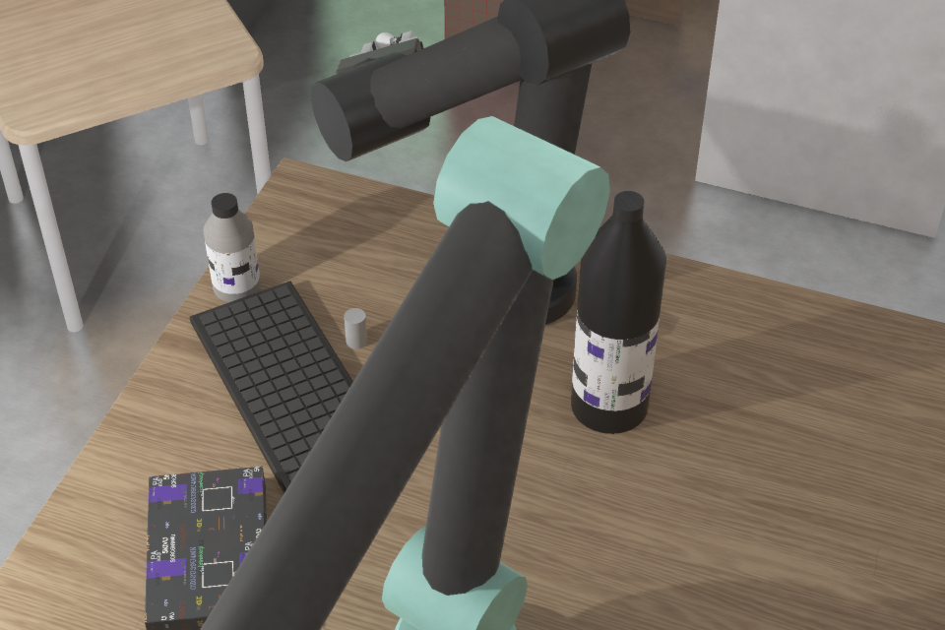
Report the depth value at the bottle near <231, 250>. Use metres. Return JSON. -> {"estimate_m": 1.86}
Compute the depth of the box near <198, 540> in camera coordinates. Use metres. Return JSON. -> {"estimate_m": 1.64}
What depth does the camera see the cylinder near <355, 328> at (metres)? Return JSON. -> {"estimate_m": 1.84}
